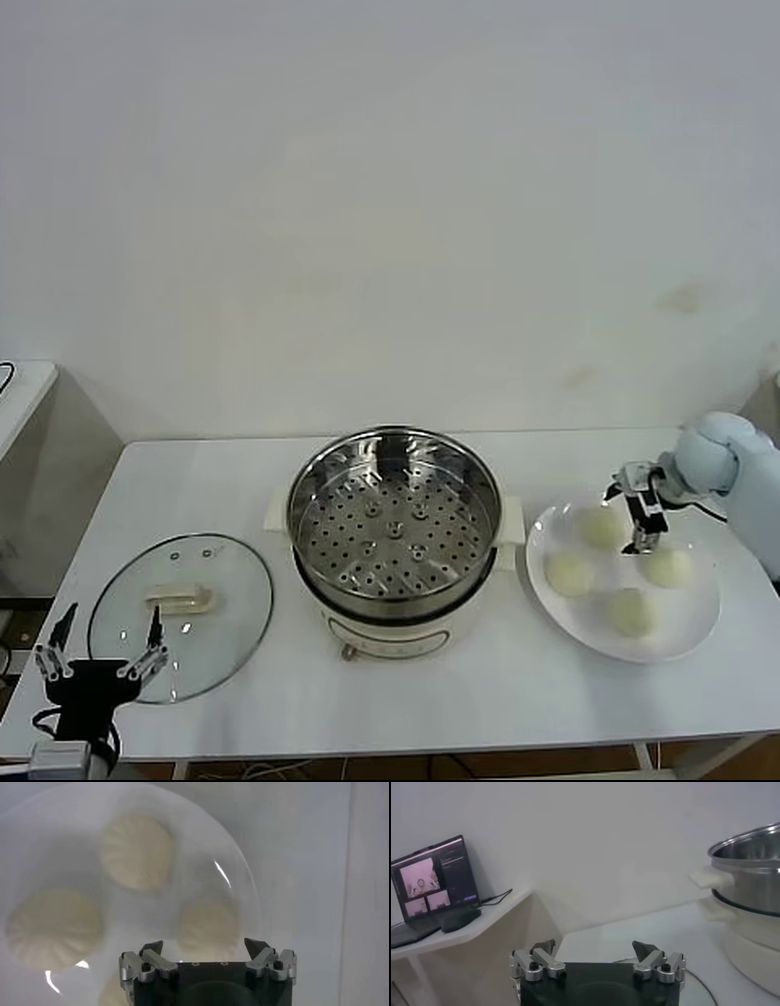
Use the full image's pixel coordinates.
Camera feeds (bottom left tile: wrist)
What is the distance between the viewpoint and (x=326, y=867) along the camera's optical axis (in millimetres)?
332

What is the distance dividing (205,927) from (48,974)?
182mm

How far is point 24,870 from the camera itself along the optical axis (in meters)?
0.195

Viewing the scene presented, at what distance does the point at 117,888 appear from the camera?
0.231 metres

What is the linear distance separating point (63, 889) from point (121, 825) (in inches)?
3.67

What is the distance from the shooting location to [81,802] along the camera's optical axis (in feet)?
0.649

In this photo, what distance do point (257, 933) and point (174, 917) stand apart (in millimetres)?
112

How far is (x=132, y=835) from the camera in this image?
22.7 centimetres

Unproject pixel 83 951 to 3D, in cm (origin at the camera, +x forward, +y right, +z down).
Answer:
(22.1, -12.5, 6.0)

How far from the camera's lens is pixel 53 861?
0.676 feet

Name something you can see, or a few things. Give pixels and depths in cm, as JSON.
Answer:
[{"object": "bun", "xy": [207, 927], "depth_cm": 26.2}]

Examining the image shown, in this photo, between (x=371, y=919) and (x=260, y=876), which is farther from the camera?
(x=371, y=919)

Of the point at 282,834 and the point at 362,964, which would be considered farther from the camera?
the point at 362,964

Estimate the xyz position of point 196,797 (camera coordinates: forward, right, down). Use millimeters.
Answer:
(263, 2, -132)

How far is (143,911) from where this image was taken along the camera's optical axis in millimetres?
240

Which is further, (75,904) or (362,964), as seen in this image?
(362,964)

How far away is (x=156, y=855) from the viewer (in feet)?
0.790

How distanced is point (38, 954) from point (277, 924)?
0.304 metres
